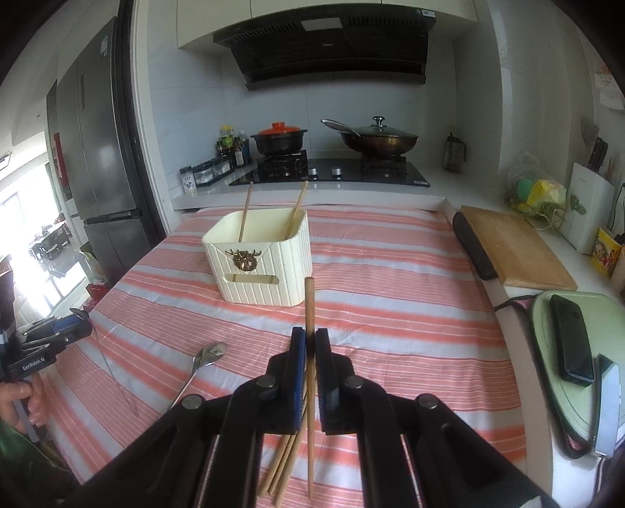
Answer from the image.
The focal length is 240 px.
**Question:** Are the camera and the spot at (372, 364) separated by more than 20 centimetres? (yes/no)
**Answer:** Yes

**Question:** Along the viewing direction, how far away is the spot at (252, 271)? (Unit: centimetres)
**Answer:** 36.7 centimetres

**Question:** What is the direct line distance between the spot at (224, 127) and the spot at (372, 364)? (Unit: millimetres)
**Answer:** 1319 millimetres

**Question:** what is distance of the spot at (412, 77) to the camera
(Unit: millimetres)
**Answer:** 761 millimetres

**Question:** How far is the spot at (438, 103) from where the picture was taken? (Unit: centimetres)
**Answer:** 85.9 centimetres

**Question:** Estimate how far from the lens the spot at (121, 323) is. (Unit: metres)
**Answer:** 0.383 metres

